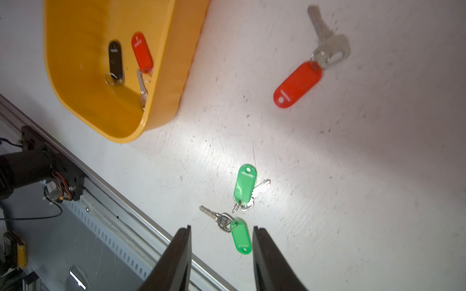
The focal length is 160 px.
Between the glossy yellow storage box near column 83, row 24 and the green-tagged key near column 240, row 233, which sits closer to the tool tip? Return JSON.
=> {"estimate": "green-tagged key"}
